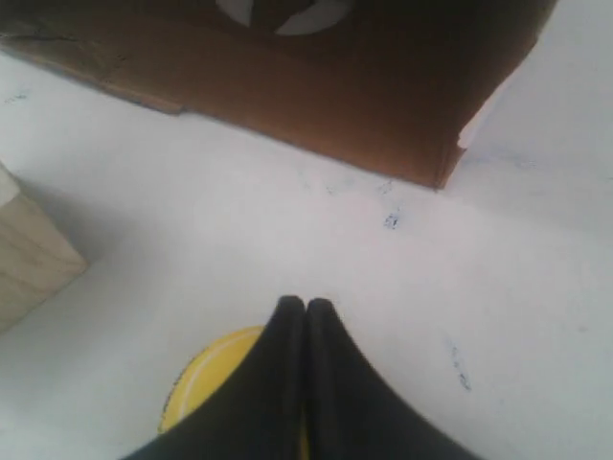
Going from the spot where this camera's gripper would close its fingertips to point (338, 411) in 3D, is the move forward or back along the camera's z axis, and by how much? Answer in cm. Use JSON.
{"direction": "back", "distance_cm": 4.9}

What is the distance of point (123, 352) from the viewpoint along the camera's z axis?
173 millimetres

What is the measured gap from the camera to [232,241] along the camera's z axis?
19.6cm

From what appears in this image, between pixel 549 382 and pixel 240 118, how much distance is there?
0.169 metres

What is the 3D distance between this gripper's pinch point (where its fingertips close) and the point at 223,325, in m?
0.069

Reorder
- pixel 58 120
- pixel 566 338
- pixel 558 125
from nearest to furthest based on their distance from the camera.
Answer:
pixel 566 338, pixel 58 120, pixel 558 125

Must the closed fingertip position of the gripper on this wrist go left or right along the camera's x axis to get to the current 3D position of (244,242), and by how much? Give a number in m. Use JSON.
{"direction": "left", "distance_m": 0.025}

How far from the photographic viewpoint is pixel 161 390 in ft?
0.552

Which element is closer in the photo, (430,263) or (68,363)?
(68,363)

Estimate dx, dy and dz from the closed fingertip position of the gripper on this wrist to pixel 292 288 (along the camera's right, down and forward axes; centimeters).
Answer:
(-0.5, 0.0, 6.9)

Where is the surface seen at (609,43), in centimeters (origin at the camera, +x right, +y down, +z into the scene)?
(17.4, -9.5, 27.2)

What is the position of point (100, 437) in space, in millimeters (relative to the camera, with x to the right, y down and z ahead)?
(-69, 77, 160)

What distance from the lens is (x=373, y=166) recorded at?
8.51 inches

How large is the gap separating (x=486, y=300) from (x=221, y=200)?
0.386 feet

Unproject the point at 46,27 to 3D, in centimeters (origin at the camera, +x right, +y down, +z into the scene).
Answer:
(-12.9, -9.1, 23.8)

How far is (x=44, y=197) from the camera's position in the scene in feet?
0.652

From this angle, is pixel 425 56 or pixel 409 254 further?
pixel 425 56

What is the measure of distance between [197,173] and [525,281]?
147mm

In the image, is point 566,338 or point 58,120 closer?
point 566,338

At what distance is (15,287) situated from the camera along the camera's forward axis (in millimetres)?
161

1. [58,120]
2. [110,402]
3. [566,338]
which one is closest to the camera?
[110,402]

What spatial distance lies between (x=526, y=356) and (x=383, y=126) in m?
0.115

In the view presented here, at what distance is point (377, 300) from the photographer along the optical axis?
0.622ft

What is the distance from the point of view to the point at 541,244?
0.207 meters

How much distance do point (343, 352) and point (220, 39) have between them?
198 mm

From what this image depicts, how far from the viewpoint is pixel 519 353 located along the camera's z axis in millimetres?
184

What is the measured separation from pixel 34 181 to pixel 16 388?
84 millimetres
